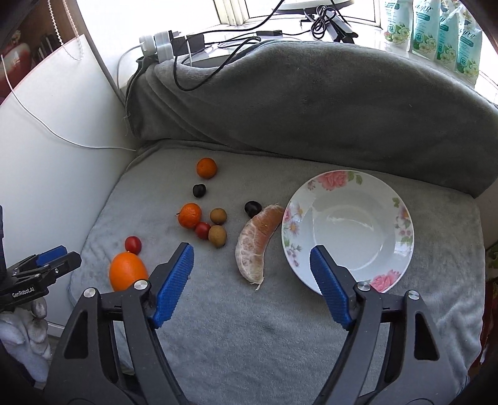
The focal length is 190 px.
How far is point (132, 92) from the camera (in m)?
0.321
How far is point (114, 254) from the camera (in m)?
0.296
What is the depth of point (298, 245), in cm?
22.4
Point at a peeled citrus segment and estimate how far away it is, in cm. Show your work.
Pixel: (254, 246)
Edge pixels: (244, 278), (267, 206)
Apparent span = sqrt((267 - 244)^2 + (278 - 206)^2) = 76 px
True span: about 10.0 cm
Distance from the camera = focal length * true span / apparent span = 190 * 10.0 / 76 = 25.0 cm
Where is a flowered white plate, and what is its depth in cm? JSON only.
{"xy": [358, 225], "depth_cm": 23.5}
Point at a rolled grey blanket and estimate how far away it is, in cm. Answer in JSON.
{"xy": [311, 103], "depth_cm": 22.3}
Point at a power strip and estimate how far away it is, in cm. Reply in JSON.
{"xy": [158, 46], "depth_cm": 25.3}
